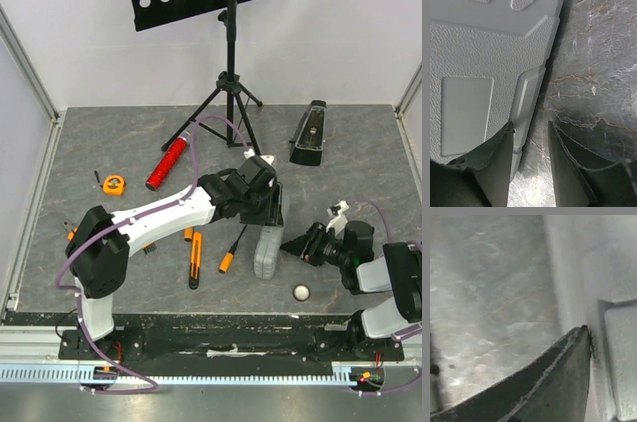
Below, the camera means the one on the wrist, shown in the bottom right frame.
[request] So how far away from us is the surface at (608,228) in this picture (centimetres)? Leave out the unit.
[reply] 12.9
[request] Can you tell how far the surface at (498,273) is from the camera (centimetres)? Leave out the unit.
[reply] 24.9
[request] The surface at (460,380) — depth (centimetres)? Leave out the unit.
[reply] 26.7
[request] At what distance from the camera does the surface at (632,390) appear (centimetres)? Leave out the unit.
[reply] 14.6
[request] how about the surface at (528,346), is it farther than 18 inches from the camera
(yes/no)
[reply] no
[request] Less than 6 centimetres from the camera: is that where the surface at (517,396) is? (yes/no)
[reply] no
